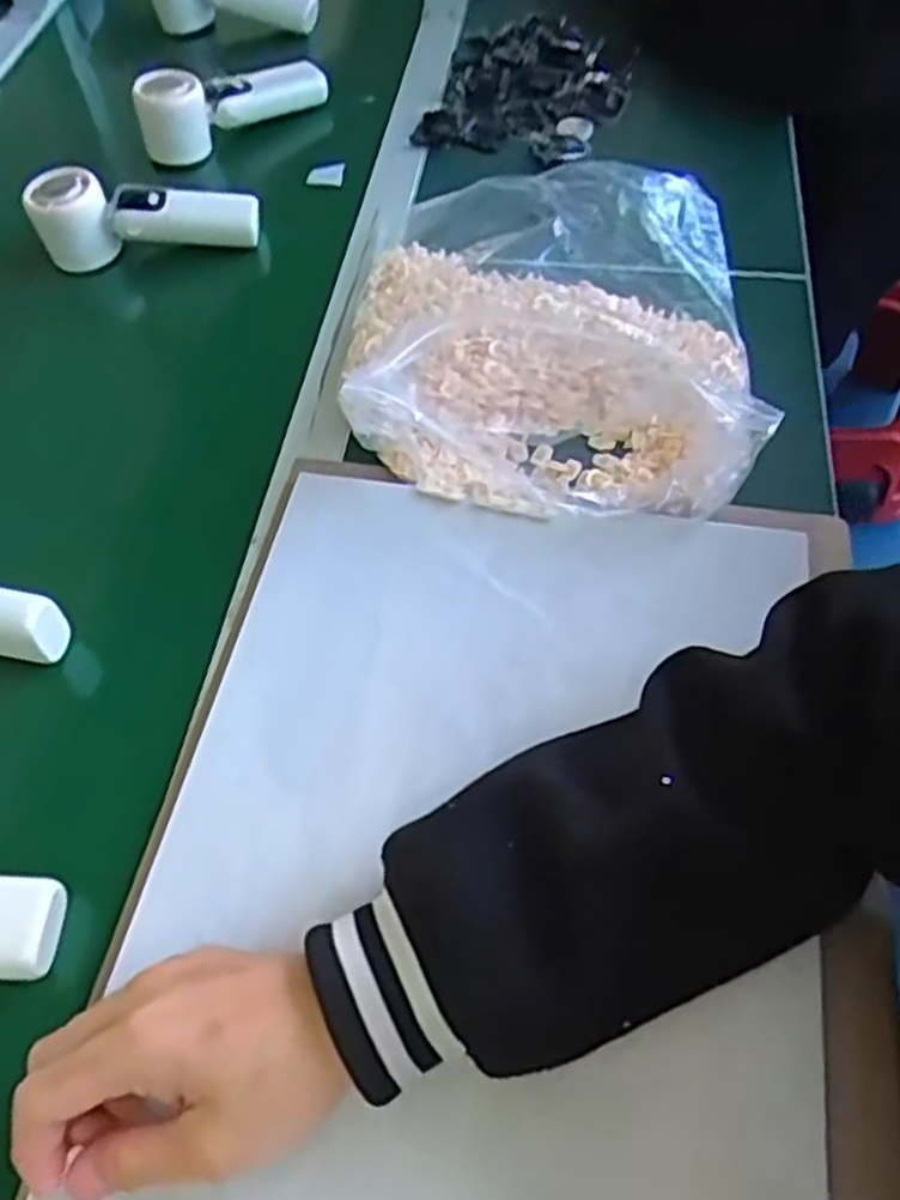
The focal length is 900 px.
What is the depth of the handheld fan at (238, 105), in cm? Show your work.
Edges: (133, 102), (329, 92)
Actual span ~ 17.1 cm
Span in pixels = sqrt((329 - 133)**2 + (102 - 92)**2) = 196 px
Distance = focal length * actual span / span in pixels = 900 * 17.1 / 196 = 78.5 cm
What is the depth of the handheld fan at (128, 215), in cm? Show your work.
Edges: (28, 219), (259, 219)
Actual span ~ 17.8 cm
Span in pixels = 259 - 28 = 231 px
Distance = focal length * actual span / span in pixels = 900 * 17.8 / 231 = 69.4 cm
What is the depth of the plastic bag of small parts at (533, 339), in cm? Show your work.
Edges: (340, 409), (779, 409)
Actual span ~ 28.1 cm
Span in pixels = 779 - 340 = 439 px
Distance = focal length * actual span / span in pixels = 900 * 28.1 / 439 = 57.6 cm
